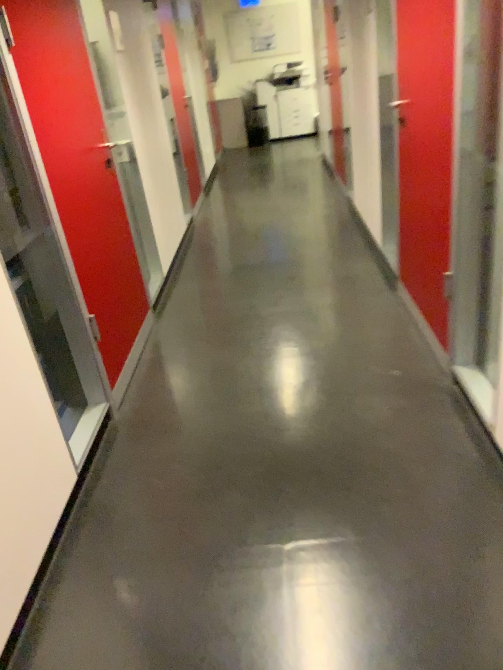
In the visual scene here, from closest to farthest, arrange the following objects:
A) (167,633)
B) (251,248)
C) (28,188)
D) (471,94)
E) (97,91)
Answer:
(167,633) → (471,94) → (28,188) → (97,91) → (251,248)

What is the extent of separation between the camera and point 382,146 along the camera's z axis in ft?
11.6

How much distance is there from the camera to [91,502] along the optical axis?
201 centimetres

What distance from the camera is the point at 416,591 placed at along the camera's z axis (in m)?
1.51

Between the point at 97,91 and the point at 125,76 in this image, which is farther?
the point at 125,76

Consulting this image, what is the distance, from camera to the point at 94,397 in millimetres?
2375

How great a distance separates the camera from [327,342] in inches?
112

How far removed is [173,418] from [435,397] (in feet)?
3.68

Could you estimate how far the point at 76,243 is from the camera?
7.19 feet

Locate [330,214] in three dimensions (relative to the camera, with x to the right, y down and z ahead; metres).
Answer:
(0.71, -1.01, 4.93)

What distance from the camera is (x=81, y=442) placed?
2098 millimetres

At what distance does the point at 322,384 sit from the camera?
251 cm

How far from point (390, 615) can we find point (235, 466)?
31.4 inches

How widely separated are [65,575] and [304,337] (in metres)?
1.65

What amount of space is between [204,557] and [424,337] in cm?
159

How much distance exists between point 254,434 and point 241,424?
0.10 m

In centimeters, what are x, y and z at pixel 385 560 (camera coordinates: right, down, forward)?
(40, 68, 162)

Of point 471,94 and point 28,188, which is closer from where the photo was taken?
point 471,94

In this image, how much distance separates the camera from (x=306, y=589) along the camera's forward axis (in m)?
1.57

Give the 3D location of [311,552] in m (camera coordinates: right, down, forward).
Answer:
(0.19, 0.68, 1.68)

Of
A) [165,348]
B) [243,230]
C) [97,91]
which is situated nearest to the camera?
[97,91]

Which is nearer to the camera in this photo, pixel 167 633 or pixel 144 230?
pixel 167 633

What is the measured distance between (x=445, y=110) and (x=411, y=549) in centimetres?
158
